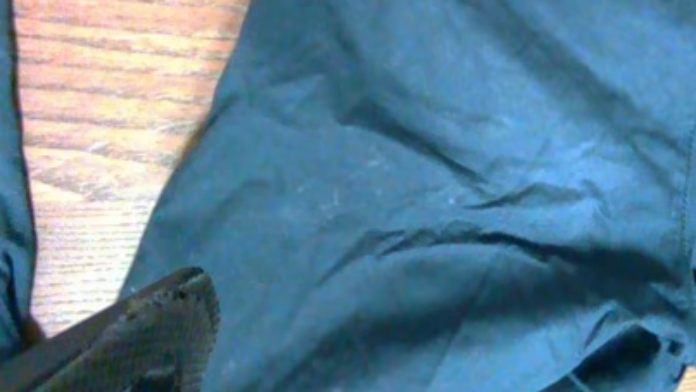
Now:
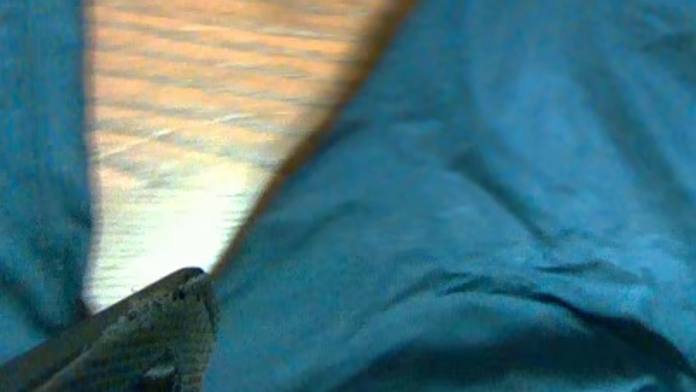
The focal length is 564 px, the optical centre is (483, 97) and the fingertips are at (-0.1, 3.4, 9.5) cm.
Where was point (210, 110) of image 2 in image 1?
[146, 119]
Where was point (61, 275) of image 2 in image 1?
out of view
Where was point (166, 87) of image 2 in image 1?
[100, 98]
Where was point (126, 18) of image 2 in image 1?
[54, 29]
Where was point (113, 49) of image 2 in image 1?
[43, 62]
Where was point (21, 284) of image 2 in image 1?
out of view
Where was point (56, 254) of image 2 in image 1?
out of view
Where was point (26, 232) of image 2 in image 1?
out of view
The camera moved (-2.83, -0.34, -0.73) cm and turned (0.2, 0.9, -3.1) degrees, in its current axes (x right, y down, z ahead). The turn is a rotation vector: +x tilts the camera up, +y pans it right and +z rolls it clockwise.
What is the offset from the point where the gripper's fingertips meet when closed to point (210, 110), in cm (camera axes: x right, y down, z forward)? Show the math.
In image 1: (146, 119)
Lens distortion: small
Corrected for the turn = (146, 119) rotated by (-0.2, -0.9, 3.1) degrees = (133, 103)
Disparity in x = 133 − 210 = -77 px
Pixels from centre = 133 − 483 = -350 px
Depth = (focal length × move right − pixels from centre × move ahead) / disparity = (564 × (-2.83) − (-350) × (-0.73)) / (-77) = (-1596.12 − 255.5) / (-77) = -1851.62 / (-77) = 24.0 cm
Right of the camera = (x − centre x) × depth / focal length = (210 − 483) × 24.0 / 564 = -11.6 cm
Down from the camera = (y − centre y) × depth / focal length = (110 − 97) × 24.0 / 564 = 0.6 cm
Offset = (right, down, depth) − fingertips = (-11.6, 0.6, 24.0) − (-0.1, 3.4, 9.5) = (-11.5, -2.8, 14.5) cm
Is that point where the fingertips would close? no
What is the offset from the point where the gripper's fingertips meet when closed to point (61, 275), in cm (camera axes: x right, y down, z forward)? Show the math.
In image 1: out of view, so can't triangulate
Depth ≈ 21.8 cm
Right of the camera ≈ -16.6 cm
Down from the camera ≈ 7.0 cm
Offset = (right, down, depth) − fingertips = (-16.6, 7.0, 21.8) − (-0.1, 3.4, 9.5) = (-16.5, 3.6, 12.3) cm
Is that point where the fingertips would close? no
